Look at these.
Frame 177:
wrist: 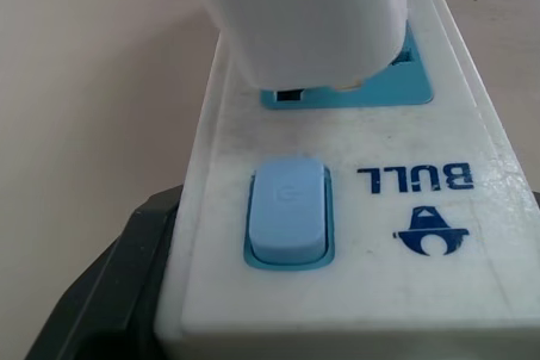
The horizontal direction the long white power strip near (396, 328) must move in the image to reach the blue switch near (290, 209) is left.
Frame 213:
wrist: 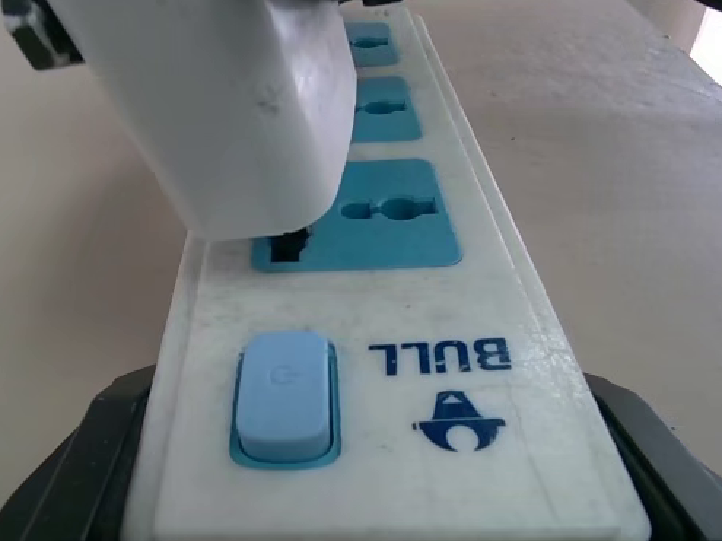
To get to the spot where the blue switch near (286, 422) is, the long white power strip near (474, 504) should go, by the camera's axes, 0.8 inches to the left, 0.3 inches up and 0.2 inches forward.
